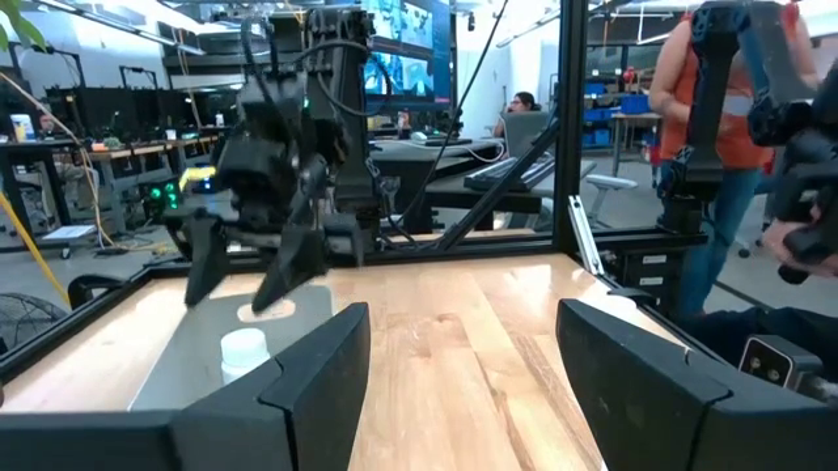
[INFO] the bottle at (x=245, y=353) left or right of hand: left
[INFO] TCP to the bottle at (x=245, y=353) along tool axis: 0.19 m
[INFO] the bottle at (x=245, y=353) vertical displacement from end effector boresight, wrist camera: down by 0.15 m
